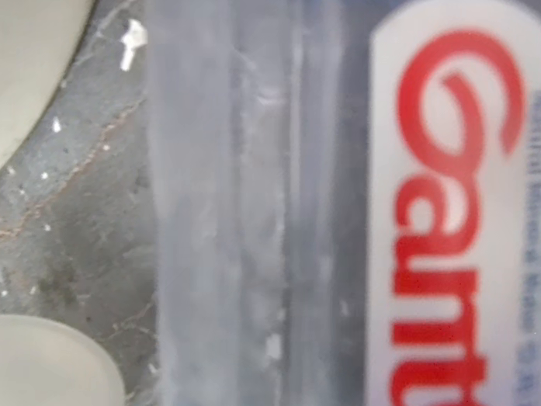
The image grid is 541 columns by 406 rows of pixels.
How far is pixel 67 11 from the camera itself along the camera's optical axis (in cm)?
12.4

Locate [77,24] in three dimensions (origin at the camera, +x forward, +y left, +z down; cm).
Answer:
(12.8, 4.3, -3.9)

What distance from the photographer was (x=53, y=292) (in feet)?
0.487

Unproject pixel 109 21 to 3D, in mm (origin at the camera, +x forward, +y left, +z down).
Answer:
(129, 36, -40)

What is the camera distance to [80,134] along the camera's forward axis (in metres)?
0.137

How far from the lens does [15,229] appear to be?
0.501 ft

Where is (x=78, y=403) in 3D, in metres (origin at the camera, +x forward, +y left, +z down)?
(0.112, 0.037, 0.037)

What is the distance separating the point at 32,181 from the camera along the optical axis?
0.147m

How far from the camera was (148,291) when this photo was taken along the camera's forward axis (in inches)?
5.25

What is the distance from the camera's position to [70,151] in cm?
14.0

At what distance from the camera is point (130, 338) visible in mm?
138

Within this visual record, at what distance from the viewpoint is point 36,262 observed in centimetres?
15.0
